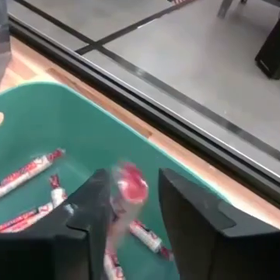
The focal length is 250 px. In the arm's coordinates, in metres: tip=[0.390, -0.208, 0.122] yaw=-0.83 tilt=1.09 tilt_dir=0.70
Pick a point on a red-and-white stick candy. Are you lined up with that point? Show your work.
Red-and-white stick candy: at (148, 236)
Spot straight below the gripper: (117, 259)
Error right in the picture ≈ 0.025 m
Error up in the picture ≈ 0.019 m
Picture right, in the arm's axes = (cos(yaw), sin(yaw)) = (cos(-0.83), sin(-0.83)) = (0.675, -0.738)
Picture up, in the arm's axes = (-sin(yaw), cos(yaw)) = (0.738, 0.675)
Move = error right × picture right + error up × picture up = 0.025 × (0.675, -0.738) + 0.019 × (0.738, 0.675) = (0.031, -0.006) m
Target = tip + move = (0.390, -0.208) + (0.031, -0.006) = (0.421, -0.214) m
Length of the move = √(0.031² + (-0.006)²) = 0.032 m
Lined up (within 0.02 m)? 0.032 ≥ 0.02, so no
